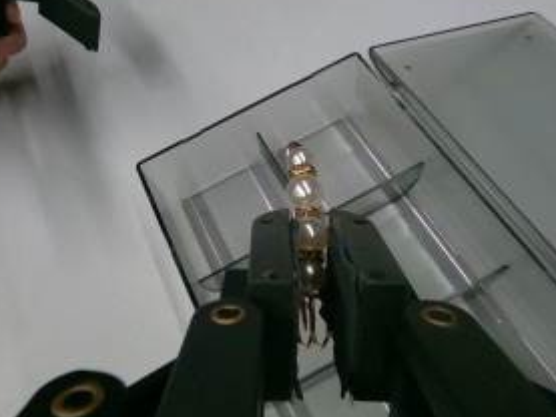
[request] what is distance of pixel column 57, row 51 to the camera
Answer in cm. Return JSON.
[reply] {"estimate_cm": 32.6}
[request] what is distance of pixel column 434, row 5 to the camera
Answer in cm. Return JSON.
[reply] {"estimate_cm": 28.5}
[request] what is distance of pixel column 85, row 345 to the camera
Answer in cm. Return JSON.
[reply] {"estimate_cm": 21.8}
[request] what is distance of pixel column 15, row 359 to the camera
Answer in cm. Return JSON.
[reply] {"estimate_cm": 21.9}
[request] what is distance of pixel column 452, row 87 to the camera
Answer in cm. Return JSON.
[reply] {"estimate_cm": 25.4}
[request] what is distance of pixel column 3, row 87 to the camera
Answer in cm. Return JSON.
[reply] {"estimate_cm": 31.7}
